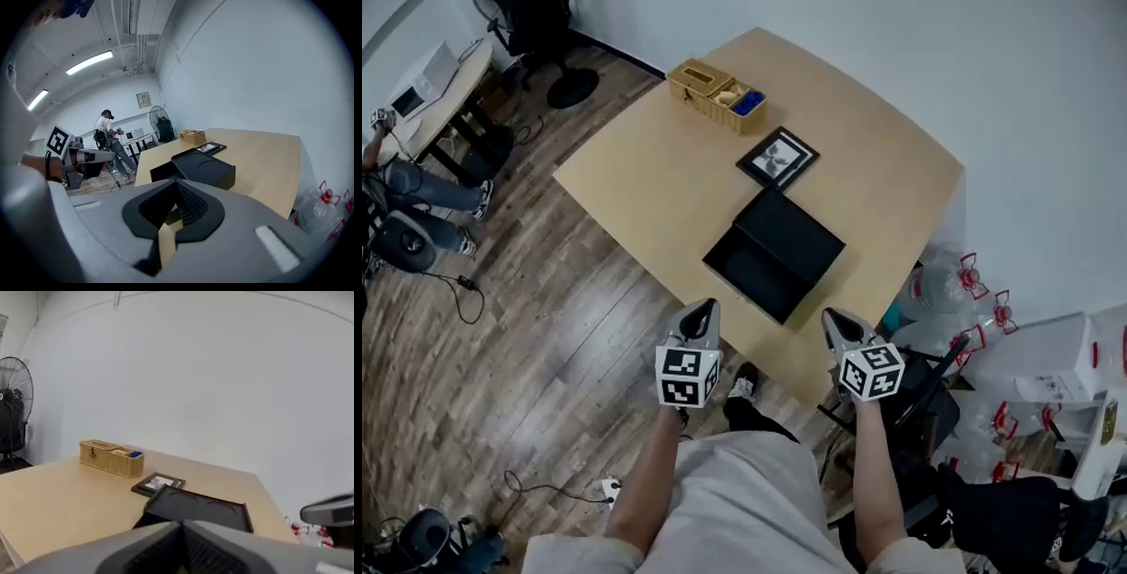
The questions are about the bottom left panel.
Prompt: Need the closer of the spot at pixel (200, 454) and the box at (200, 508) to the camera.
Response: The box at (200, 508)

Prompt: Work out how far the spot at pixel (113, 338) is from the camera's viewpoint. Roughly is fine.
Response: Approx. 124 centimetres

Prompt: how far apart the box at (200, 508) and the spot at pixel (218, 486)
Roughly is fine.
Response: Approx. 36 centimetres

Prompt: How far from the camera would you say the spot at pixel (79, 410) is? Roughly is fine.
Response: Approx. 137 centimetres

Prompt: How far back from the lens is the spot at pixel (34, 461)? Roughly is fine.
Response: Approx. 169 centimetres

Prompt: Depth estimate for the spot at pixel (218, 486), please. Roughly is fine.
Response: Approx. 67 centimetres

